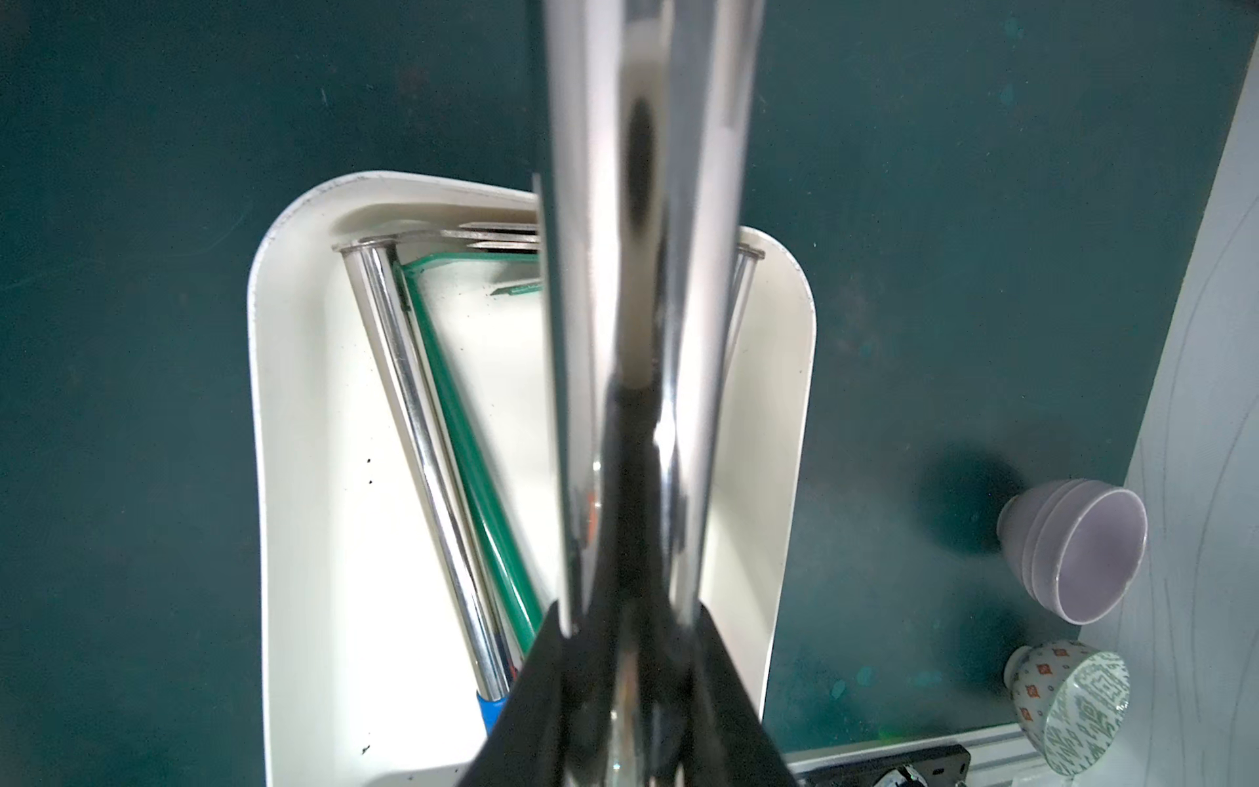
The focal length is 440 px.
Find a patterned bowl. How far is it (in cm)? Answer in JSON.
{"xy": [1069, 707], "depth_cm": 39.2}
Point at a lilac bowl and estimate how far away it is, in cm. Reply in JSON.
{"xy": [1075, 544], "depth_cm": 36.2}
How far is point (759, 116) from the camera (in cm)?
28.2
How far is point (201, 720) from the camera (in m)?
0.24
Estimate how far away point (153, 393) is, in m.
0.22
